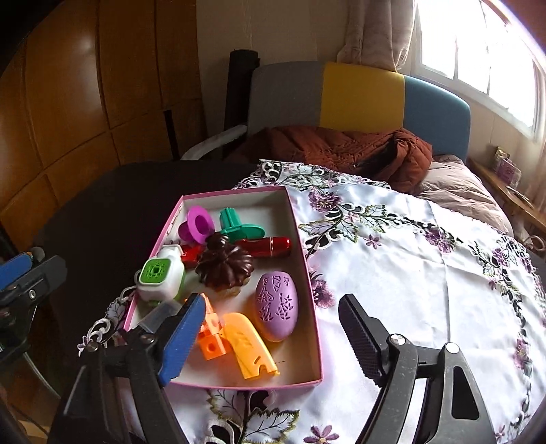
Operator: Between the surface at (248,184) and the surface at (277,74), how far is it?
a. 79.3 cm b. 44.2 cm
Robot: a
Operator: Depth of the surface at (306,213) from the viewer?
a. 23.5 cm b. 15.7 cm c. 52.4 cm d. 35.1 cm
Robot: d
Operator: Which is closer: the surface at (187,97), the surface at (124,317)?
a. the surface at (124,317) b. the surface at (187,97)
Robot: a
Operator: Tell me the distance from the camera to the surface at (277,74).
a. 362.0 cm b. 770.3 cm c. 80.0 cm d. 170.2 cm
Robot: c
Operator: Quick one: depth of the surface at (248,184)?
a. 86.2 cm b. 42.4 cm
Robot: b
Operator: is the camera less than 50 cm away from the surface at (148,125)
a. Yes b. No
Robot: b
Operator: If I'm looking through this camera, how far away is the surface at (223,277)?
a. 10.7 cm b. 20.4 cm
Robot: b
